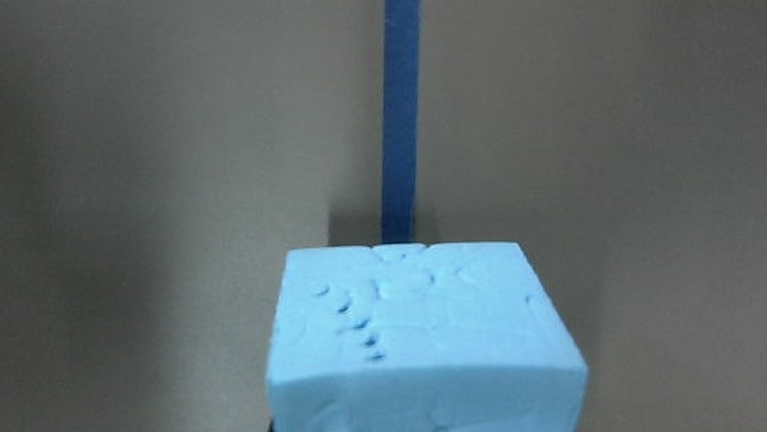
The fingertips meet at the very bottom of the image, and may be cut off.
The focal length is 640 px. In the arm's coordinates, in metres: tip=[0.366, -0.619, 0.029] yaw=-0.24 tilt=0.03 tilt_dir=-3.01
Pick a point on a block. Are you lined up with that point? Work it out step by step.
Block: at (425, 376)
Spot straight below the gripper: (412, 427)
Offset right in the image ≈ 0.001 m
Offset up in the image ≈ 0.028 m
Image right, in the arm's axes = (cos(yaw), sin(yaw)) = (cos(-0.24), sin(-0.24)) = (0.971, -0.238)
Image up, in the arm's axes = (-sin(yaw), cos(yaw)) = (0.238, 0.971)
Move = offset right × image right + offset up × image up = 0.001 × (0.971, -0.238) + 0.028 × (0.238, 0.971) = (0.008, 0.027) m
Goal = tip + move = (0.366, -0.619) + (0.008, 0.027) = (0.374, -0.592) m
Distance to move = √(0.008² + 0.027²) = 0.028 m
Lined up (within 0.02 m)? 0.028 ≥ 0.02, so no
